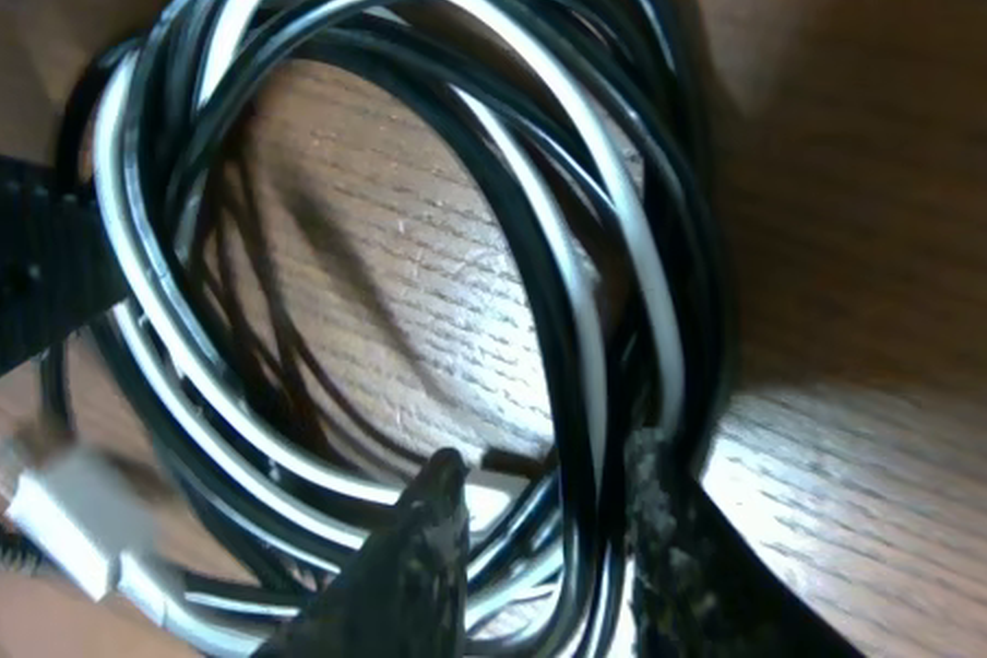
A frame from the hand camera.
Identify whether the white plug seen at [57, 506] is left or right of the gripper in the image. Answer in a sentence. Relative to the end effector, the white plug seen at [57, 506] falls on the left.
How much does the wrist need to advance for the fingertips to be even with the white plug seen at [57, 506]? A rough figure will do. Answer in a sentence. Depth-wise, along the approach, the white plug seen at [57, 506] lies in front of the fingers by 5 cm.
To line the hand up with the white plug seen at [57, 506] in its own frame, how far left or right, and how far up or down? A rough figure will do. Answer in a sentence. The in-plane displacement from the gripper axis to the white plug seen at [57, 506] amounts to 10 cm to the left and 4 cm down.
